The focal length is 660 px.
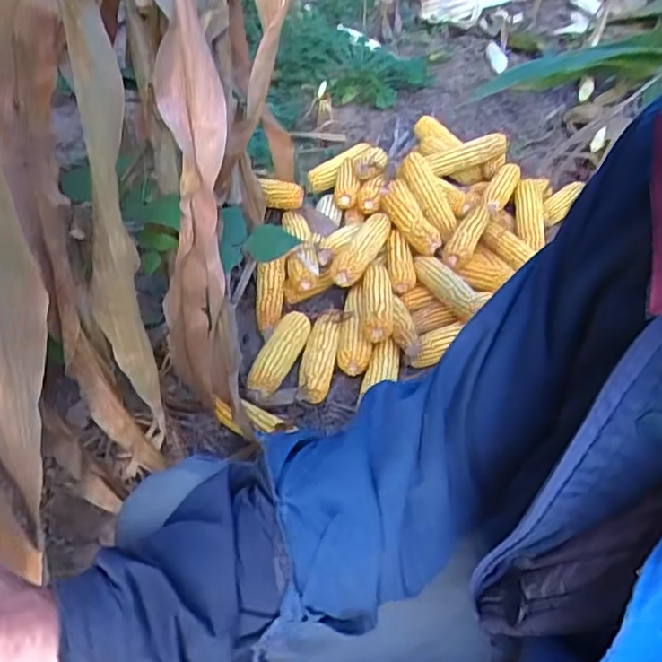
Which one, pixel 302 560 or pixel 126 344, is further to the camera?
pixel 126 344

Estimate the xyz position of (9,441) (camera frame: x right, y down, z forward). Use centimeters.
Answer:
(-29.4, 10.1, 60.4)

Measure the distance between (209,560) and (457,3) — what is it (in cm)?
257.8

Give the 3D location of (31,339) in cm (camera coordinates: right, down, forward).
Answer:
(-24.8, 0.7, 54.6)

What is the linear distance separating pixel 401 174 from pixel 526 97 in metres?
0.734

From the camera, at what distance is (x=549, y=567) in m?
0.279

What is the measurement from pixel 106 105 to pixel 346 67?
5.117 ft

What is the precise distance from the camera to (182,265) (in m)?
0.892

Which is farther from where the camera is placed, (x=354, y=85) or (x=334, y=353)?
(x=354, y=85)

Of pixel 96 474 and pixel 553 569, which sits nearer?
pixel 553 569

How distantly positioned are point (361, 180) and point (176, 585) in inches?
48.20

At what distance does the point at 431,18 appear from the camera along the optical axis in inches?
94.10

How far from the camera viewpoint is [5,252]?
472 millimetres

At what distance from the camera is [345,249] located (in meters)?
1.295

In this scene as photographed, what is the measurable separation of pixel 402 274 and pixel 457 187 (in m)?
0.342

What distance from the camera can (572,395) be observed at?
0.944 ft

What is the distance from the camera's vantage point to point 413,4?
2.470 m

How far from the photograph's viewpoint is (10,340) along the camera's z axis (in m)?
0.538

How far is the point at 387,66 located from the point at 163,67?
1.409 metres

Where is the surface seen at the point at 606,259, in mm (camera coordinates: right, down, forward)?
(112, -29, 267)

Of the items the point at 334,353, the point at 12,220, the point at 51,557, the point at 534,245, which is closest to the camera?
the point at 12,220

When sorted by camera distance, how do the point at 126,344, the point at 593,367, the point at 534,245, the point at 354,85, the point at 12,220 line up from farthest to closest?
the point at 354,85 > the point at 534,245 > the point at 126,344 > the point at 12,220 > the point at 593,367

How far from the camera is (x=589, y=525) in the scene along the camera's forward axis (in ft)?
0.846
